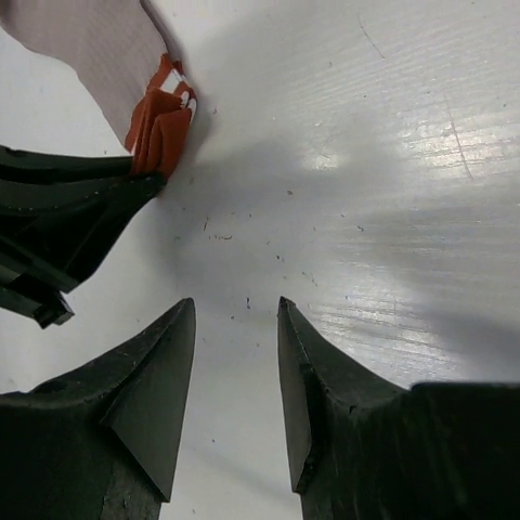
Q: How far are the fingers' ends from the sock at (109, 42)? (in m) Answer in JSON.
A: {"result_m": 0.239}
